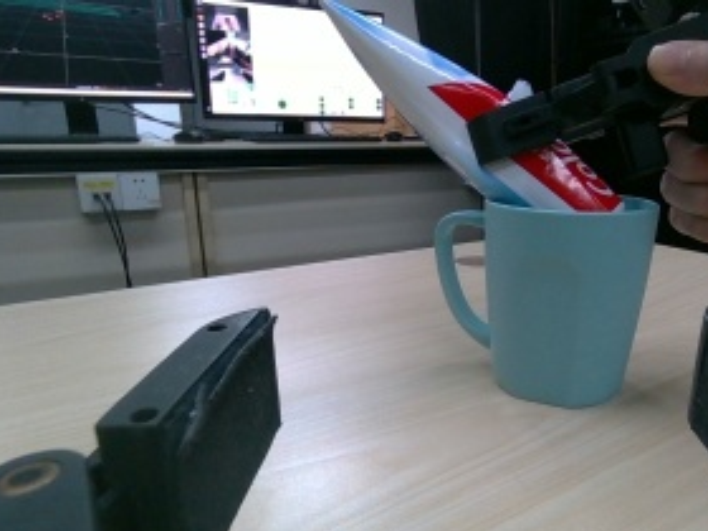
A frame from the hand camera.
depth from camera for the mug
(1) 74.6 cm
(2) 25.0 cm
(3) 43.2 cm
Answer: (2) 25.0 cm
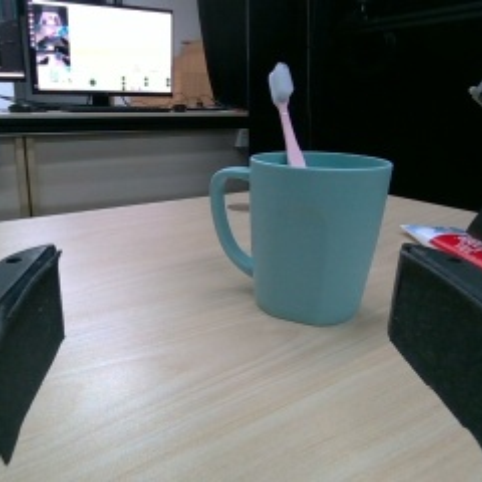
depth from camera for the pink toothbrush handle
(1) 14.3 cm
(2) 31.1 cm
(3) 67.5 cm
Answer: (2) 31.1 cm
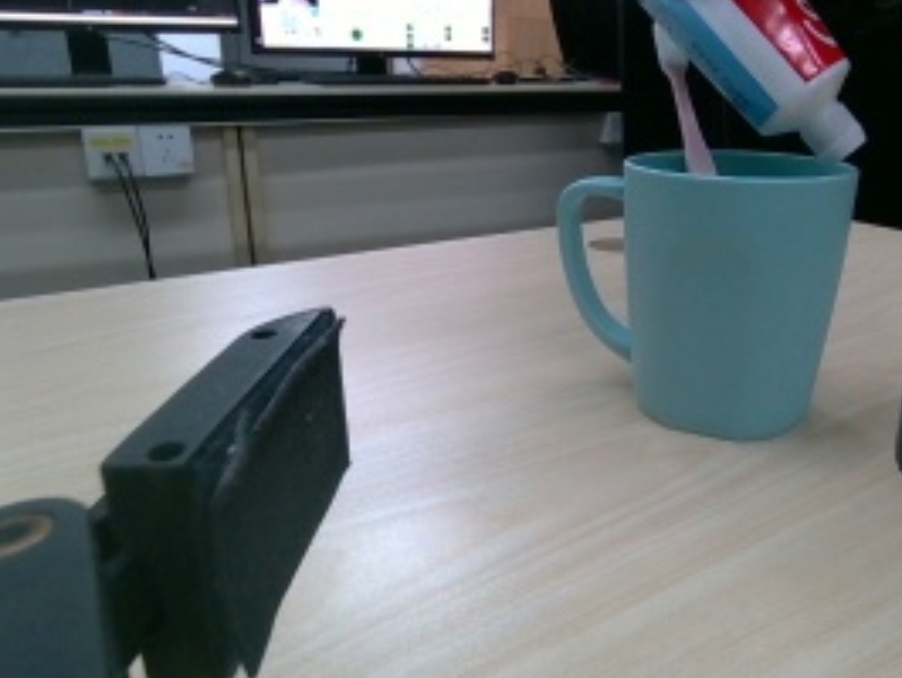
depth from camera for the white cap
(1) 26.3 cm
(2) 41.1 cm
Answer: (1) 26.3 cm
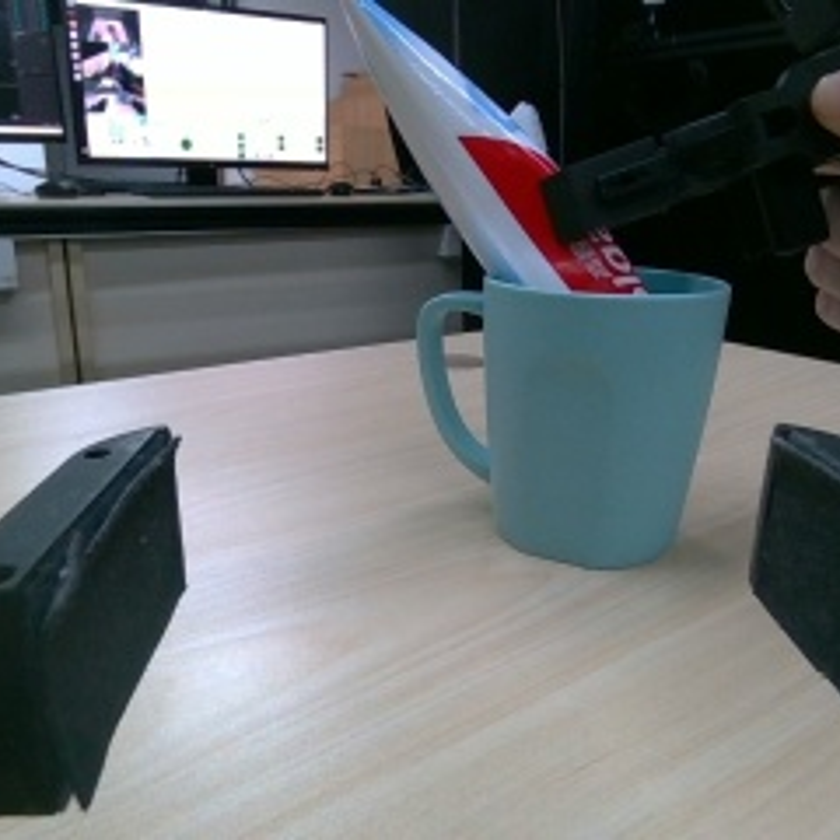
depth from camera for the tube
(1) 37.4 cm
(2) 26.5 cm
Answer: (2) 26.5 cm
